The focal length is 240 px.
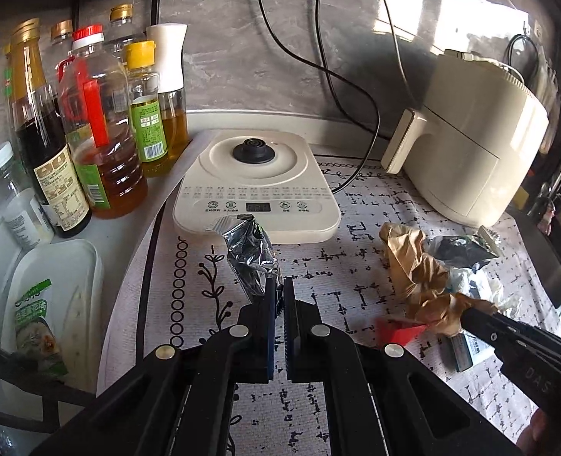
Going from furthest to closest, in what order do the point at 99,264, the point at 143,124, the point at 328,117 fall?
the point at 328,117 > the point at 143,124 > the point at 99,264

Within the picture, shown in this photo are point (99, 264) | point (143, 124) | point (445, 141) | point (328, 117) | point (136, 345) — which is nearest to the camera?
point (136, 345)

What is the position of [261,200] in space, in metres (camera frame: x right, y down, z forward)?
(-0.020, -0.028, 0.243)

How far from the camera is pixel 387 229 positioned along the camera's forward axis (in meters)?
0.210

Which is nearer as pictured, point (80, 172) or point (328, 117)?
point (80, 172)

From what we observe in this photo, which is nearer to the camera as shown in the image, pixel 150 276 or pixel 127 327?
pixel 127 327

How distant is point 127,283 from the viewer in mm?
162

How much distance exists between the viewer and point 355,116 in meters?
0.398

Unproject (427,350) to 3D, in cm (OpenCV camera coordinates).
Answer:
(13.8, 11.5, 16.9)

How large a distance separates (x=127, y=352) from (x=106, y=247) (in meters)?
0.125

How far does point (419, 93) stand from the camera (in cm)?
36.4

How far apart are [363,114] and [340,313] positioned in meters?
0.370

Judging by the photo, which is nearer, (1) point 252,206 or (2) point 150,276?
(2) point 150,276

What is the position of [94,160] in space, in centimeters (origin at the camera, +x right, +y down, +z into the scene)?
(-18.7, -6.7, 17.7)

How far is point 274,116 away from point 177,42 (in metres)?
0.210

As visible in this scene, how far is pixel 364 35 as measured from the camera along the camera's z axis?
0.284m

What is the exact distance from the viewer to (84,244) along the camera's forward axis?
17.7 cm

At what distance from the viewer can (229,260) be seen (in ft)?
0.472

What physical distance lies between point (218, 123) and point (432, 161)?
358 millimetres

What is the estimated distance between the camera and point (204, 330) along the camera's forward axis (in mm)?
168

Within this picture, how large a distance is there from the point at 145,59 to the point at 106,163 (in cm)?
13.1

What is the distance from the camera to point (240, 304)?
0.190 m

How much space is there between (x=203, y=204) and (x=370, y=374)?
0.683 feet
